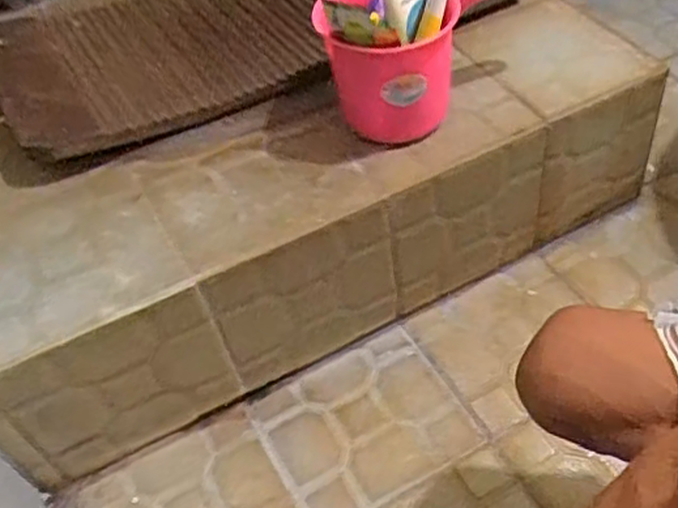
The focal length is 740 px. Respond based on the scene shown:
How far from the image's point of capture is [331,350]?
33.83 inches

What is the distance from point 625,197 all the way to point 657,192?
6.8cm

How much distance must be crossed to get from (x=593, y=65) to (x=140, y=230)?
0.512 meters

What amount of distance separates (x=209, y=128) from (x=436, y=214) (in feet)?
0.885

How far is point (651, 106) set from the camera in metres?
0.817

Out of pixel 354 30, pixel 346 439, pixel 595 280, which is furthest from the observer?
pixel 595 280

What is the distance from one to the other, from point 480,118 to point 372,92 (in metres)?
0.137

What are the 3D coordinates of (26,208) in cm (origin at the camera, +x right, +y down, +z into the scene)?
(-33.0, -4.7, 82.6)

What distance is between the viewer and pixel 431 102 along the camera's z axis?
762 millimetres

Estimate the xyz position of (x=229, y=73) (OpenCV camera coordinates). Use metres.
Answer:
(-0.124, -0.206, 0.881)

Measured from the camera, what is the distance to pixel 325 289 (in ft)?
2.617

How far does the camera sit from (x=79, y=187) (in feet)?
2.756

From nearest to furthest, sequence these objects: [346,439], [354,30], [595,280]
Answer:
[354,30] < [346,439] < [595,280]

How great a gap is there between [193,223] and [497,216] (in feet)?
1.104

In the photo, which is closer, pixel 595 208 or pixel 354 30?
pixel 354 30

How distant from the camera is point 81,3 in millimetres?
1136

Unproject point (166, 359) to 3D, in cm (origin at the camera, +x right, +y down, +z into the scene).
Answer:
(-17.1, 10.6, 75.5)

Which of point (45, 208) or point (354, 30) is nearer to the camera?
point (354, 30)

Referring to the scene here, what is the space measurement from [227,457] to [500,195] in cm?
41.6

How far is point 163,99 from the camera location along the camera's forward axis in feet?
2.755

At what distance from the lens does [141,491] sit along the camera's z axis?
775 millimetres

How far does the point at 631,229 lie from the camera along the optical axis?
2.942 ft
